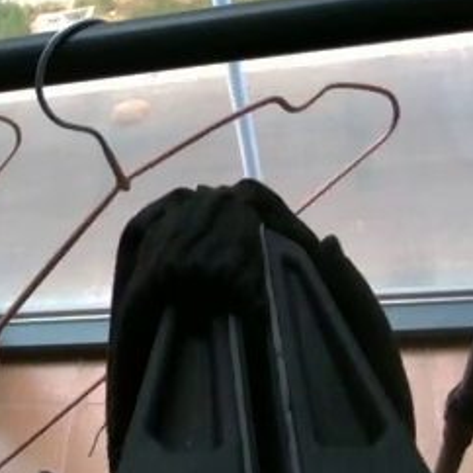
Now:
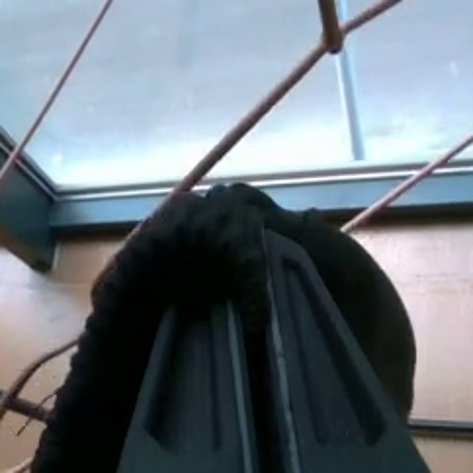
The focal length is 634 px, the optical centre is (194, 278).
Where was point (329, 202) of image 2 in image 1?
hidden
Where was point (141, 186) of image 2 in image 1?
[55, 313]
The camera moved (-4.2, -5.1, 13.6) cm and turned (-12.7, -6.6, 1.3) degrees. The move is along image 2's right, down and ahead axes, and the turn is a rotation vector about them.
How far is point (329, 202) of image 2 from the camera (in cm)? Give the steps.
Match in image 1: hidden, so can't triangulate
Depth: about 137.7 cm
